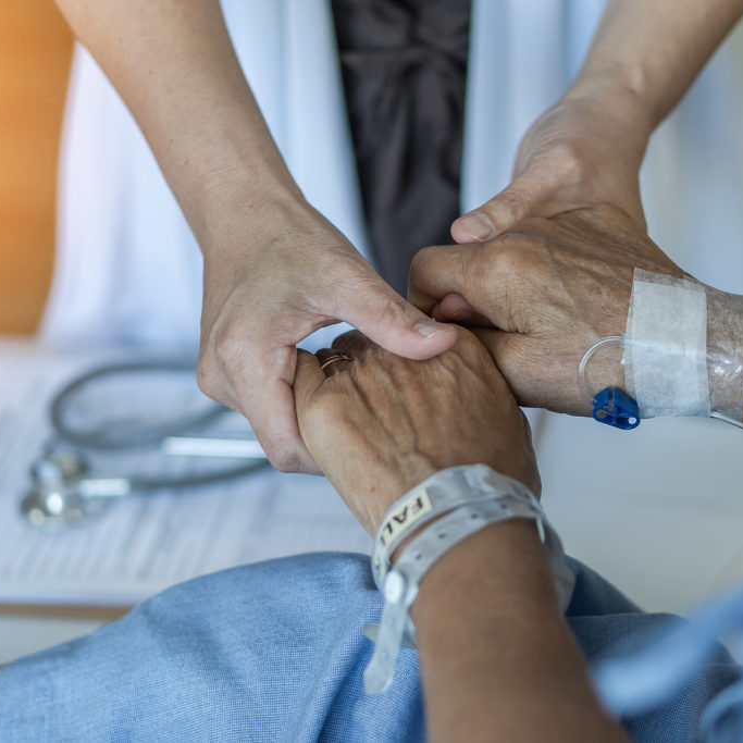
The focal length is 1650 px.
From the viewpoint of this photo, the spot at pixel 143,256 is 124 cm away.
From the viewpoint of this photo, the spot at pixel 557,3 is 111 cm away.
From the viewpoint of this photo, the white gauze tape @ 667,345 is 78 cm away.
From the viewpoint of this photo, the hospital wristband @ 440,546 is 65 cm away.
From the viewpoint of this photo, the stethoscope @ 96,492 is 101 cm away.
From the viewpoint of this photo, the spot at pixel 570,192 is 89 cm away.
